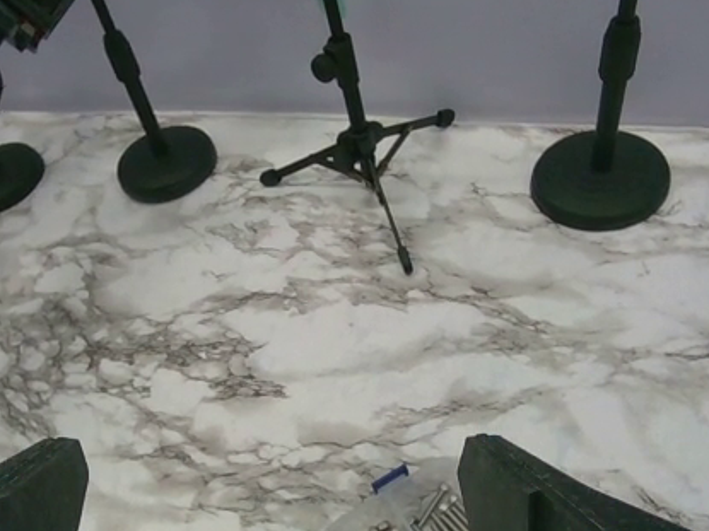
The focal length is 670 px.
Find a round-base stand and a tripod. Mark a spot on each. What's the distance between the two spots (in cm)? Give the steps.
Round-base stand: pixel (576, 197), depth ≈ 55.5 cm
Tripod: pixel (352, 156), depth ≈ 58.4 cm
Gap across the image ≈ 18.9 cm
Depth gap = 58.4 − 55.5 = 2.9 cm
Total distance = √(gap across the image² + depth gap²) = √(18.9² + 2.9²) = 19.1 cm
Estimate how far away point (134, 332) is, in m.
0.618
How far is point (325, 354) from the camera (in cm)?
55.1
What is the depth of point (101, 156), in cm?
77.8
